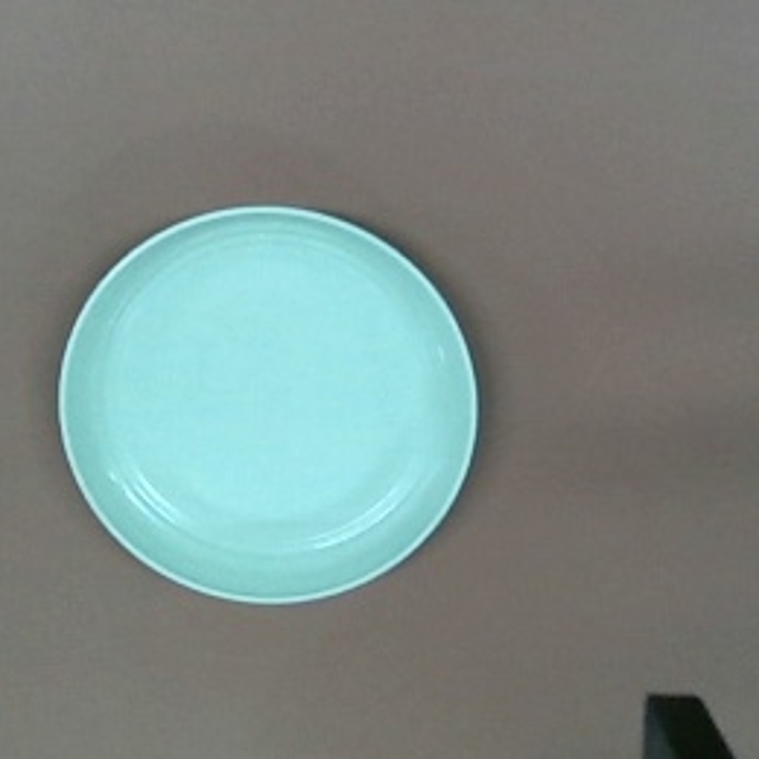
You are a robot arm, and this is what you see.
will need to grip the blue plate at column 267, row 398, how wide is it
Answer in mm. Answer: 197 mm
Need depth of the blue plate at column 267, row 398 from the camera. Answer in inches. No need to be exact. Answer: 22 in
